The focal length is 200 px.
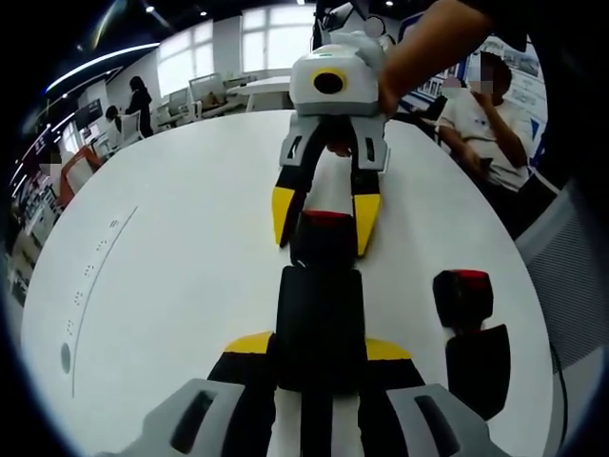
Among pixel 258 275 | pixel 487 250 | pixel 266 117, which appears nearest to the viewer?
pixel 258 275

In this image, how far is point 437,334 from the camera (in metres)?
0.124

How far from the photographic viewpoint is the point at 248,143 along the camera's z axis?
32.6cm

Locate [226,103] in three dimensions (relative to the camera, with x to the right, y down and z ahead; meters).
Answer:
(-1.120, -1.869, 1.954)

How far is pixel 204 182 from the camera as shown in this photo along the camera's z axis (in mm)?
242

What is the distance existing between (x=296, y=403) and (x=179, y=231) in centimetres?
19.4

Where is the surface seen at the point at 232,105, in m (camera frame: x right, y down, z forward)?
(-1.008, -1.777, 1.919)

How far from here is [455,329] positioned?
0.119 meters

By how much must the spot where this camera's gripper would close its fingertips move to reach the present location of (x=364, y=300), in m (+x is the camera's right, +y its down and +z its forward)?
(0.035, -0.019, 0.028)

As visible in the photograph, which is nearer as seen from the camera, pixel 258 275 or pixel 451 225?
pixel 258 275

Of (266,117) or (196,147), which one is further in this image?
(266,117)

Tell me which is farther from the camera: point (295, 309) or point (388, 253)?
point (388, 253)

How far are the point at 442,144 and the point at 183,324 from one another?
1.160 meters

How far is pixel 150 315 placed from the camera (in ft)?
0.402

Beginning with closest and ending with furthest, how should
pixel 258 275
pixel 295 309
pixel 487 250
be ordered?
pixel 295 309
pixel 258 275
pixel 487 250

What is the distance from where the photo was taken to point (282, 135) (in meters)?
0.346

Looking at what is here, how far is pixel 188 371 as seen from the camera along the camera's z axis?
101 millimetres

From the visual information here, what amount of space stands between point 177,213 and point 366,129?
8.90 inches

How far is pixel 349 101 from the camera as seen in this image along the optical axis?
136mm

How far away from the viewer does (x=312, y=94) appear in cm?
13.9

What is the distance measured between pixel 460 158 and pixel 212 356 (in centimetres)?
106.4

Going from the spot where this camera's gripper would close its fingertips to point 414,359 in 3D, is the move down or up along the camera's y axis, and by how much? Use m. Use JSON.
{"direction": "down", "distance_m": 0.020}

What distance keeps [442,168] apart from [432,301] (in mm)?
284

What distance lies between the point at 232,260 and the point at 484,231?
0.996ft

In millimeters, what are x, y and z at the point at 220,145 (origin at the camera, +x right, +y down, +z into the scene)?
(-182, -200, 328)

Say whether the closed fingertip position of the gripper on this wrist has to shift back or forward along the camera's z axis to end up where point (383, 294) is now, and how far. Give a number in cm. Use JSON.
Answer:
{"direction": "forward", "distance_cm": 3.1}

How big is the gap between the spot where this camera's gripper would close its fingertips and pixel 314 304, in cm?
3.0
